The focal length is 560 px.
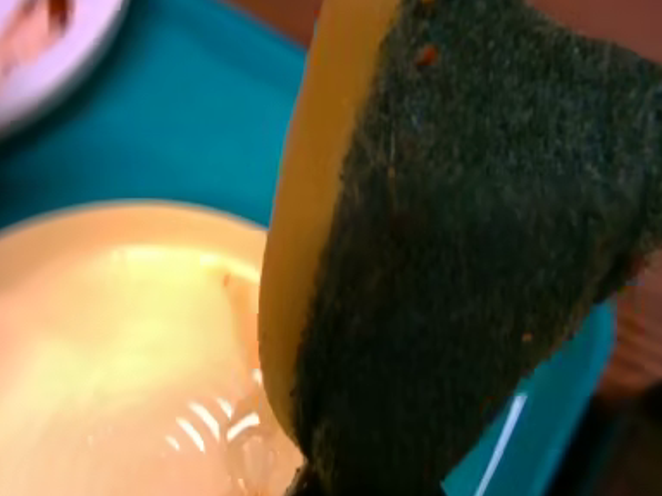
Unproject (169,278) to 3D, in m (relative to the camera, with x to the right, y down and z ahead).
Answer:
(-0.059, 0.011, 0.210)

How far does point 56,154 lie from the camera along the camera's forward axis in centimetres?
22.7

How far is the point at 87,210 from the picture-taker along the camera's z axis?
208mm

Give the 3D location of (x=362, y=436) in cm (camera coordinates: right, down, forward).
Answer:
(0.4, 2.2, 6.4)

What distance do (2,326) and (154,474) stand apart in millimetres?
75

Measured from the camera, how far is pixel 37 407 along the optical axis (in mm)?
195

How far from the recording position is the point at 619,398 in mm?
209

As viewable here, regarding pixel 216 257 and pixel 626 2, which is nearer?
pixel 216 257

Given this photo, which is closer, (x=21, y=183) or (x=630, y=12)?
(x=21, y=183)

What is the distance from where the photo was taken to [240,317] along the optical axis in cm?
20.7

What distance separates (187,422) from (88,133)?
0.122 m

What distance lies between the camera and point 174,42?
245 millimetres

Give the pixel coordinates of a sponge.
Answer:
[488,229]

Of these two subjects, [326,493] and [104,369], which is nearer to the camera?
[326,493]

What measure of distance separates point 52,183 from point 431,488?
20.5 cm

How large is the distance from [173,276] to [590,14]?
230mm

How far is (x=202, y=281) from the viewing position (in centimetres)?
21.0

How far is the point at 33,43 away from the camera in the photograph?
22.7 cm
